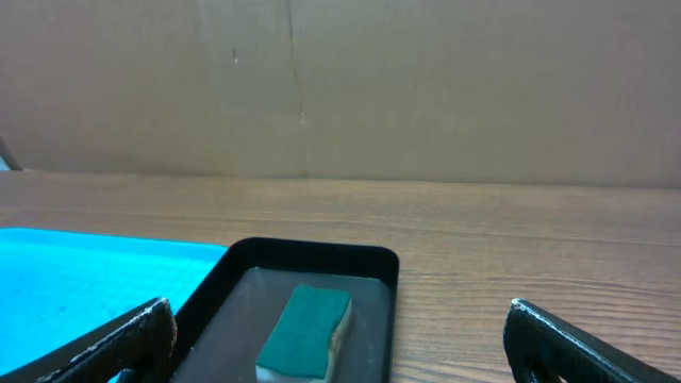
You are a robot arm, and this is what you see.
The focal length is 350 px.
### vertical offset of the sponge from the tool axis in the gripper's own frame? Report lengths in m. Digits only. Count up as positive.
-0.153

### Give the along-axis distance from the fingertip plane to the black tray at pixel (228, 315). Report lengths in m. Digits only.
0.189

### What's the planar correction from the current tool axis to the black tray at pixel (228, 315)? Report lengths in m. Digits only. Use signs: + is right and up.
-0.111, -0.186

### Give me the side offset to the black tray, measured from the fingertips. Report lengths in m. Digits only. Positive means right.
-0.111

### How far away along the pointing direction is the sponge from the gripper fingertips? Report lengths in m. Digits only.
0.119

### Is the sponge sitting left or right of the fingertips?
left

